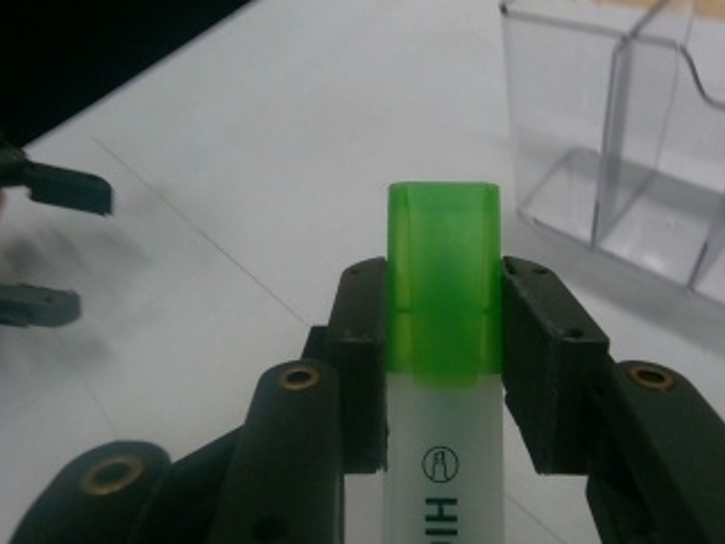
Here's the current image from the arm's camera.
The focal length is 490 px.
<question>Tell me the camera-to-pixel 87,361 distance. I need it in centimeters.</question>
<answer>25.6 centimeters</answer>
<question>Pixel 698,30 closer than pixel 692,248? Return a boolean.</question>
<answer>False</answer>
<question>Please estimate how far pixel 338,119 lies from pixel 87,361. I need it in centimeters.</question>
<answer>20.0 centimeters</answer>
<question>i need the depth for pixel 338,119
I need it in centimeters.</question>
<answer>32.3 centimeters</answer>
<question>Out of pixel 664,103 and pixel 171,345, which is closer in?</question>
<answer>Pixel 664,103</answer>
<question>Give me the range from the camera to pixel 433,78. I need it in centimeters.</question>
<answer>32.2 centimeters</answer>
